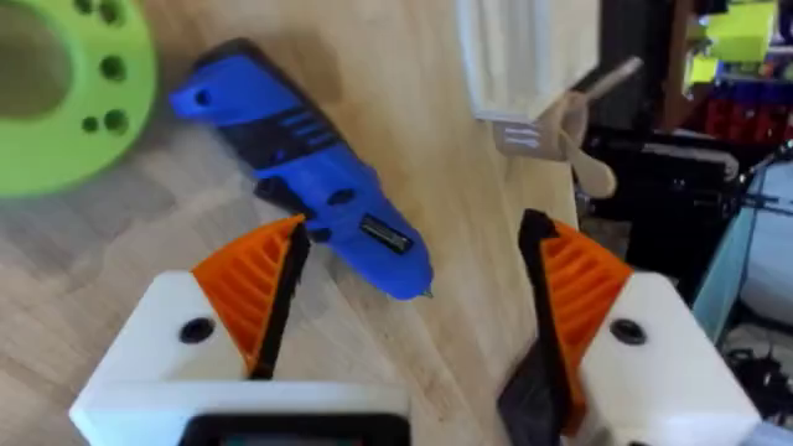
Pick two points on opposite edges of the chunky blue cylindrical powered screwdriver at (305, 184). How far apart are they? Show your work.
Actual size ~ 4.6 cm
Edges: (283, 207), (347, 144)
Size in the image = sqrt((347 - 283)**2 + (207 - 144)**2) = 90 px
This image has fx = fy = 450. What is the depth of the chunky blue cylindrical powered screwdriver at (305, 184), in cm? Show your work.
Distance = focal length * actual size / size in the image = 450 * 4.6 / 90 = 23.0 cm
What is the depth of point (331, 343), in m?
0.32
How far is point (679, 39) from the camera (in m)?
1.11
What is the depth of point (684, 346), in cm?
11.2
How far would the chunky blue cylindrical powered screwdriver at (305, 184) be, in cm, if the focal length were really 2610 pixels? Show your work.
Distance = focal length * actual size / size in the image = 2610 * 4.6 / 90 = 133.4 cm
